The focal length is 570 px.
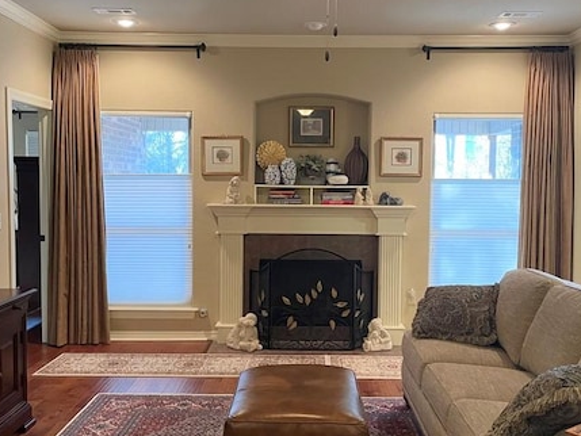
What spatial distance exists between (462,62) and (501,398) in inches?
135

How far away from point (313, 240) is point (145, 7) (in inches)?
92.5

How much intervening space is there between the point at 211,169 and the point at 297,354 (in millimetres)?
1799

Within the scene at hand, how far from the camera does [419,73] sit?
511cm

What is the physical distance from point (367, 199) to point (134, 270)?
2.24 metres

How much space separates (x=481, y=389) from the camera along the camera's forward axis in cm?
263

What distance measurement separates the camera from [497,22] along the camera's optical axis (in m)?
4.55

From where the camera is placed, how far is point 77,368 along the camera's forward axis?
14.8 feet

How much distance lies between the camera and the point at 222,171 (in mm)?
5182

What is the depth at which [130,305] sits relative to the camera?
209 inches

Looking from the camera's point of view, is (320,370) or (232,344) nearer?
(320,370)

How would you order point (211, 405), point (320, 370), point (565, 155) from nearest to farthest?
point (320, 370) → point (211, 405) → point (565, 155)

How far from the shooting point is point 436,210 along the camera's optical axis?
524 cm

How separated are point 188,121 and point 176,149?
28 centimetres

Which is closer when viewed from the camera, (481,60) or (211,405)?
(211,405)

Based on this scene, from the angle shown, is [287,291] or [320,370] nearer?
[320,370]

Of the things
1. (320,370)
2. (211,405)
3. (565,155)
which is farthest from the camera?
(565,155)

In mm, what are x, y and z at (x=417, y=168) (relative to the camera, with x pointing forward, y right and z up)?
(5153, 1157, 448)

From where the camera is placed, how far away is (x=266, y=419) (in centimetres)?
242

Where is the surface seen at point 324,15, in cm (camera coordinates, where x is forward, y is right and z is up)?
(445, 27, 158)

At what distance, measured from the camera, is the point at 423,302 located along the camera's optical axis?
360cm

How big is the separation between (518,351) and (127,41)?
160 inches

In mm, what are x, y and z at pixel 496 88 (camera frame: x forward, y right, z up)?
(5083, 1851, 1162)
